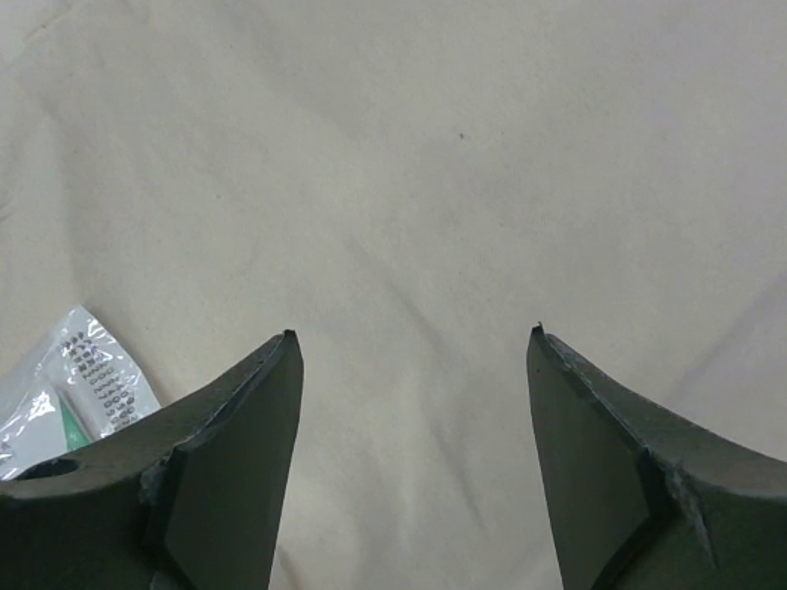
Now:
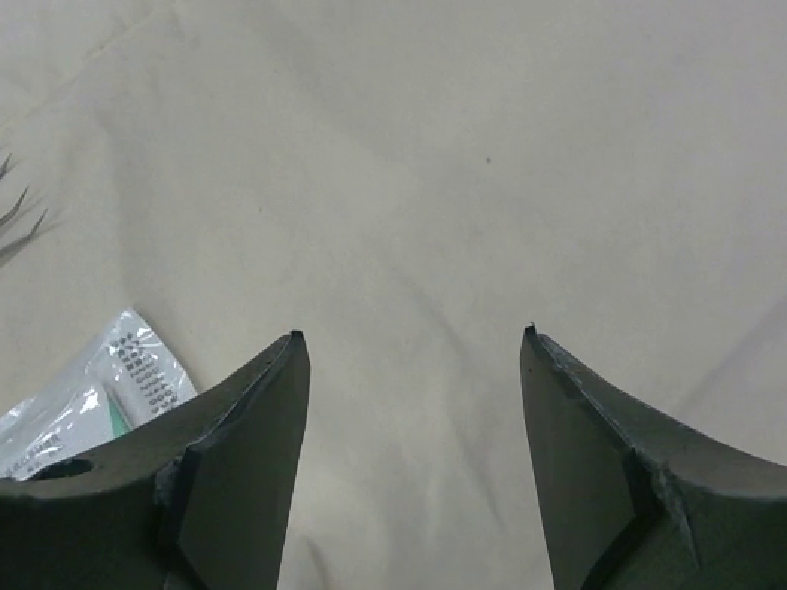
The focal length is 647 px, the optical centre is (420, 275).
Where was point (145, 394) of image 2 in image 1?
[99, 396]
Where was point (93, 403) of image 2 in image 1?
[43, 407]
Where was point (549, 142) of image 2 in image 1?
[526, 114]
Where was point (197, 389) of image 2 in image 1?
[159, 389]
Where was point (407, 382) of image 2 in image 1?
[378, 375]
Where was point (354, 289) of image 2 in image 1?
[319, 278]
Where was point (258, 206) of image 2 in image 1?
[215, 192]
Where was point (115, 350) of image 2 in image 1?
[66, 351]
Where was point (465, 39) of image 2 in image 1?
[434, 6]
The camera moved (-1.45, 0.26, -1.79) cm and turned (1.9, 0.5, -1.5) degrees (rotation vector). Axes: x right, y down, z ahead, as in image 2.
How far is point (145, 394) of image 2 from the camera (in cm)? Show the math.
Match in image 1: (99, 396)
Lens distortion: small
With the camera's turn undone = (99, 396) rotated by (-1.9, -0.5, 1.5) degrees = (86, 410)
Disparity in x = 86 - 145 = -59 px
Pixels from centre = 86 - 420 = -334 px
Depth = (focal length * move right - pixels from centre * move ahead) / disparity = (647 * (-1.45) - (-334) * (-1.79)) / (-59) = (-938.15 - 597.86) / (-59) = -1536.01 / (-59) = 26.0 cm
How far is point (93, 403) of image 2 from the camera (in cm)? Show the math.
Match in image 1: (43, 407)
Lens distortion: small
With the camera's turn undone = (43, 407) rotated by (-1.9, -0.5, 1.5) degrees = (29, 420)
Disparity in x = 29 - 93 = -64 px
Pixels from centre = 29 - 420 = -391 px
Depth = (focal length * move right - pixels from centre * move ahead) / disparity = (647 * (-1.45) - (-391) * (-1.79)) / (-64) = (-938.15 - 699.89) / (-64) = -1638.04 / (-64) = 25.6 cm
